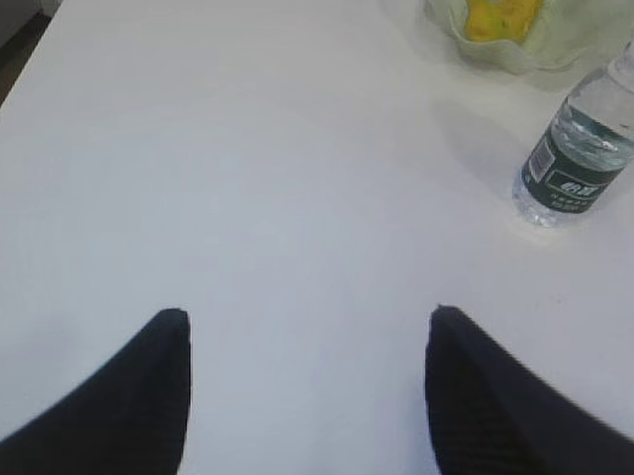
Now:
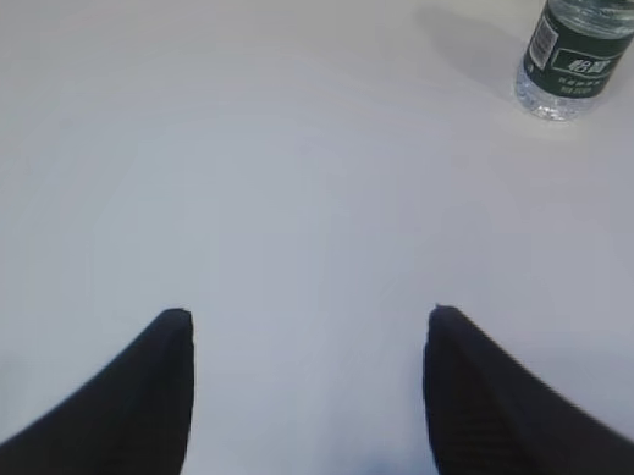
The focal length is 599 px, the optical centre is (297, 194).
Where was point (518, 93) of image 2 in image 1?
[514, 195]
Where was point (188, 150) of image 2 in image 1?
[206, 206]
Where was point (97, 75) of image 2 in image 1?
[132, 120]
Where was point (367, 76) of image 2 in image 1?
[379, 158]
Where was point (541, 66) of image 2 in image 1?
[537, 180]
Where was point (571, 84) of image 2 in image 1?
[561, 201]
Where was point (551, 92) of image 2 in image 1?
[543, 203]
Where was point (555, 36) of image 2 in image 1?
[552, 158]
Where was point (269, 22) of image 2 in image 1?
[296, 92]
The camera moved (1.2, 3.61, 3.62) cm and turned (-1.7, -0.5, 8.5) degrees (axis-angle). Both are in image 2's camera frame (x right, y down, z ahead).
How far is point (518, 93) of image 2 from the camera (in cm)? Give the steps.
In image 1: (514, 195)
Lens distortion: small
With the camera's turn undone = (514, 195) rotated by (1.7, 0.5, -8.5) degrees = (517, 145)
Parallax in y = 145 − 93 = 52 px
Pixels from centre = 145 − 194 = -49 px
Depth = (focal length × move down − pixels from centre × move ahead) ÷ parallax = (599 × 3.61 − (-49) × 3.62) ÷ 52 = (2162.39 − (-177.38)) ÷ 52 = 2339.77 ÷ 52 = 45.0 cm
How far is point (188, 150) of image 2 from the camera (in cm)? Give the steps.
In image 1: (206, 206)
Lens distortion: small
With the camera's turn undone = (206, 206) rotated by (1.7, 0.5, -8.5) degrees = (213, 201)
Parallax in y = 201 − 150 = 51 px
Pixels from centre = 201 − 194 = 7 px
Depth = (focal length × move down − pixels from centre × move ahead) ÷ parallax = (599 × 3.61 − 7 × 3.62) ÷ 51 = (2162.39 − 25.34) ÷ 51 = 2137.05 ÷ 51 = 41.9 cm
